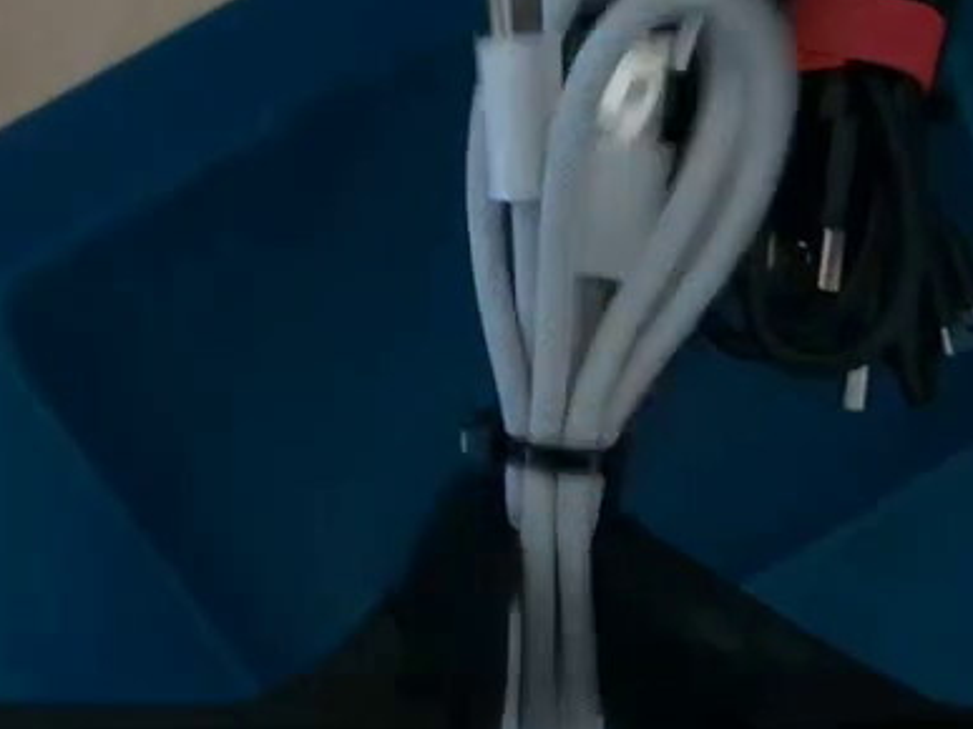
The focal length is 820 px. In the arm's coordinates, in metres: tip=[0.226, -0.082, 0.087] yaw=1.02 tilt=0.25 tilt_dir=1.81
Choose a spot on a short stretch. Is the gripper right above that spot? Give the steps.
Short stretch: pixel (546, 589)
Spot straight below the gripper: (451, 421)
Error right in the picture ≈ -0.005 m, ignoring height (the point only appears right of the landing spot because of the viewpoint)
Error up in the picture ≈ 0.000 m
Picture right, in the arm's axes = (cos(yaw), sin(yaw)) = (cos(1.02), sin(1.02)) = (0.523, 0.852)
Picture up, in the arm's axes = (-sin(yaw), cos(yaw)) = (-0.852, 0.523)
Move = error right * picture right + error up * picture up = -0.005 * (0.523, 0.852) + 0.000 * (-0.852, 0.523) = (-0.003, -0.004) m
New position = tip + move = (0.226, -0.082) + (-0.003, -0.004) = (0.223, -0.086) m
Length of the move = sqrt((-0.003)^2 + (-0.004)^2) = 0.005 m
Lined up (within 0.02 m)? 0.005 < 0.02, so yes
